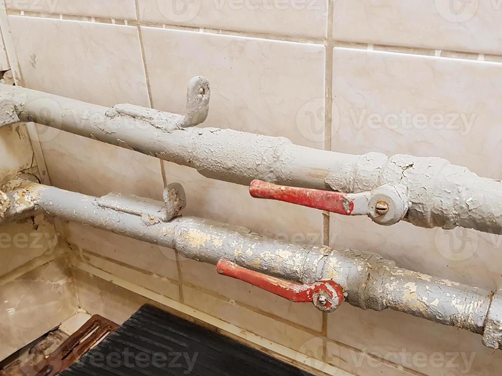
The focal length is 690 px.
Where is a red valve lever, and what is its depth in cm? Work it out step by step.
Location: (286, 288)
Edges: (216, 267), (343, 300)
Size in the image = √((343 − 216)² + (300 − 267)²) = 131 px
Actual size ≈ 10.5 cm
Distance from the camera = focal length × actual size ÷ size in the image = 690 × 10.5 ÷ 131 = 55.3 cm
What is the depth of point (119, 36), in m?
0.691
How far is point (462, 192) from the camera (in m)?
0.467
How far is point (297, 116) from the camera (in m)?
0.631
